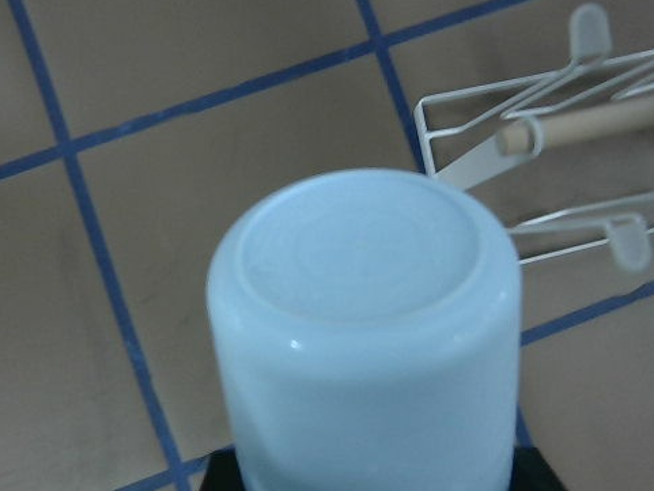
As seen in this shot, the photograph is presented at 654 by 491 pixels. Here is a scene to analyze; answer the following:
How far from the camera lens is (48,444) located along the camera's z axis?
43.4cm

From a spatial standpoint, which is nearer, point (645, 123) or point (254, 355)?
point (254, 355)

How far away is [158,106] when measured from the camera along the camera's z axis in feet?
1.498

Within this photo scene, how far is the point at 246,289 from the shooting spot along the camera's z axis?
10.2 cm

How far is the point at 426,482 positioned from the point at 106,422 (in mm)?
382

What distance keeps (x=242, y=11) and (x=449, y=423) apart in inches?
16.69

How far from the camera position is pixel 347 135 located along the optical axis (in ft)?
1.528

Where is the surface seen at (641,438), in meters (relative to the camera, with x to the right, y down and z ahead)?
(0.233, 0.143, 0.467)

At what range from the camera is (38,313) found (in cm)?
44.0

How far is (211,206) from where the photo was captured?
455 millimetres

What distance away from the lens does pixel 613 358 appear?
469 millimetres

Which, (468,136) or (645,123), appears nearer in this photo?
(645,123)

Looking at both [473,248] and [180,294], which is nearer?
[473,248]

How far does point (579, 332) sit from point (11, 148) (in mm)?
432

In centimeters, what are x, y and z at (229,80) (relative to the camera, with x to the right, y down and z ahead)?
(-7.1, -12.0, 46.2)

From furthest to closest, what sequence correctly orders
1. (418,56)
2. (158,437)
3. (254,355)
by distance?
(418,56), (158,437), (254,355)

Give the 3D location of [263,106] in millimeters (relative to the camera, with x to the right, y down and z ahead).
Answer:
(-47, -101, 462)

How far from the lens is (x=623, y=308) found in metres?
0.472

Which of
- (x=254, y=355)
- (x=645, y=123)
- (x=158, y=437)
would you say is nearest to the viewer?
(x=254, y=355)

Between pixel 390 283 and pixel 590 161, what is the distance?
42.5 cm

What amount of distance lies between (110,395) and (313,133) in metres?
0.234

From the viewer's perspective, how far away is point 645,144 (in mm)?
480

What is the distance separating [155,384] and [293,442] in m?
0.363
